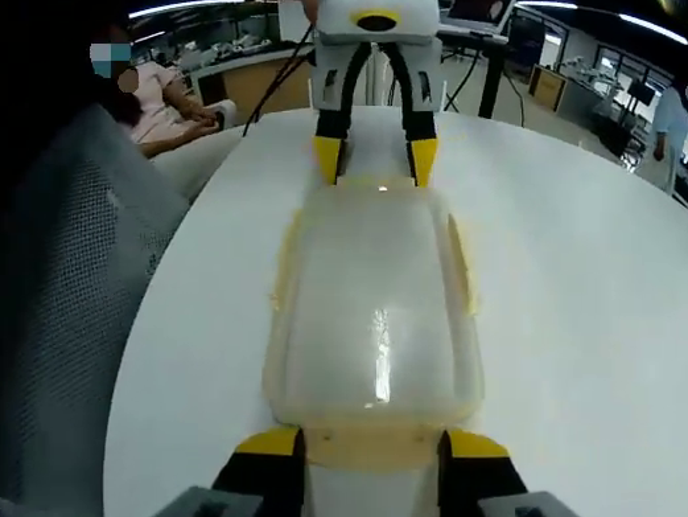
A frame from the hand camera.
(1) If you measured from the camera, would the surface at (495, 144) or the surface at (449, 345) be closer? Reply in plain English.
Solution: Checking the surface at (495, 144) against the surface at (449, 345), the one with less depth is the surface at (449, 345).
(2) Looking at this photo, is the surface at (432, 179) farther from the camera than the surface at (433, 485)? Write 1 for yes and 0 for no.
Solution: 1
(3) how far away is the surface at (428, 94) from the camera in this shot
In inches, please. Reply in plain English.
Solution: The camera sees the surface at (428, 94) at a depth of 6.8 inches.
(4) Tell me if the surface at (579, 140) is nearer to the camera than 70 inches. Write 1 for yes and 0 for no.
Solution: 0
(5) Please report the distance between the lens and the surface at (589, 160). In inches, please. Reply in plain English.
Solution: The picture puts the surface at (589, 160) at a depth of 12.8 inches.
